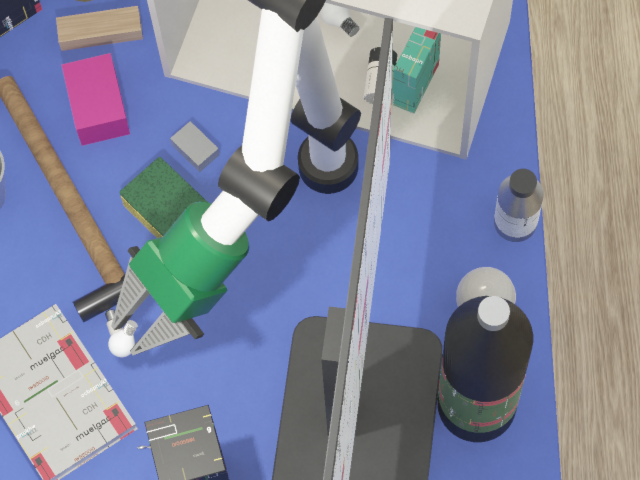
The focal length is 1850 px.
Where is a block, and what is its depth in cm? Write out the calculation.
Location: (194, 146)
Edge pixels: (179, 130), (210, 162)
Size in pixels = √((210 − 179)² + (162 − 130)²) = 45 px
Physical size ≈ 5.3 cm
Distance = focal length × physical size / size in pixels = 1850 × 5.3 / 45 = 217.9 cm
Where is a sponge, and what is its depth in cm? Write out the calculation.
Location: (158, 197)
Edge pixels: (140, 220), (182, 178)
Size in pixels = √((182 − 140)² + (220 − 178)²) = 59 px
Physical size ≈ 6.9 cm
Distance = focal length × physical size / size in pixels = 1850 × 6.9 / 59 = 216.4 cm
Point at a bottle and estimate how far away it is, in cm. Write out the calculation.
Location: (483, 367)
Edge pixels: (442, 363), (525, 374)
Size in pixels = √((525 − 442)² + (374 − 363)²) = 84 px
Physical size ≈ 8.5 cm
Distance = focal length × physical size / size in pixels = 1850 × 8.5 / 84 = 187.2 cm
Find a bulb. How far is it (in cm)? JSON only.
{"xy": [339, 18], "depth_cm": 219.9}
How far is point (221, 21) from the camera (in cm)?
223.3
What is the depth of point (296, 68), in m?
1.721
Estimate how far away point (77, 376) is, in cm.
205.8
